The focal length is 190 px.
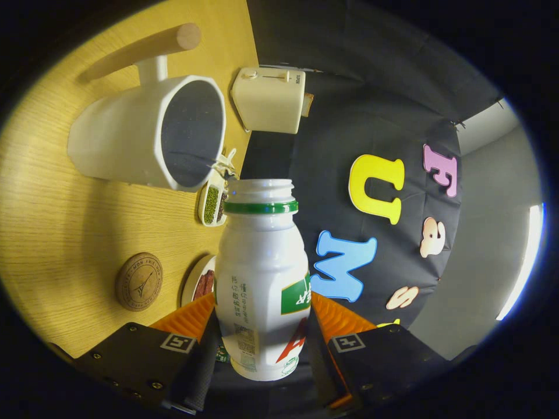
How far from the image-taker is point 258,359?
0.083 m

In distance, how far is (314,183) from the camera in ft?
2.215

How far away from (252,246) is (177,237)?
0.733ft

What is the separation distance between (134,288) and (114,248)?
0.061 m

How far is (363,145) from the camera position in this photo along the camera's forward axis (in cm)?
67.2

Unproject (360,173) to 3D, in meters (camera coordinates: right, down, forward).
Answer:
(0.310, -0.161, 0.675)

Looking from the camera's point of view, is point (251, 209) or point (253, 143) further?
point (253, 143)

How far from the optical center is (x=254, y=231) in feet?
0.274

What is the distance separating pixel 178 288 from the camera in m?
0.256

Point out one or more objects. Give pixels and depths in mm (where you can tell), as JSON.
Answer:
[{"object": "wooden table", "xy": [57, 233]}, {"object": "cream toaster", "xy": [270, 99], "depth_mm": 326}, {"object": "bottle", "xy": [261, 279], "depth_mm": 79}, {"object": "wooden handle", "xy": [145, 49]}, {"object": "round coaster", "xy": [139, 281], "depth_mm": 153}, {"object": "small plate", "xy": [200, 282]}]

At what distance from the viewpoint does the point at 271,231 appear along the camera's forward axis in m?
0.084

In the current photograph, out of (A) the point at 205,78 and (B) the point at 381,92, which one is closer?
(A) the point at 205,78

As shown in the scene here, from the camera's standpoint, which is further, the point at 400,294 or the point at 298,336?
the point at 400,294

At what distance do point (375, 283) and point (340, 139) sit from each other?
2.266 feet

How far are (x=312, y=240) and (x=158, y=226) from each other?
0.562 metres

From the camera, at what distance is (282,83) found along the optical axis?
293 millimetres

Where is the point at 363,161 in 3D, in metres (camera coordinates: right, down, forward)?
(0.330, -0.216, 0.674)

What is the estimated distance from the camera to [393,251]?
2.246 feet
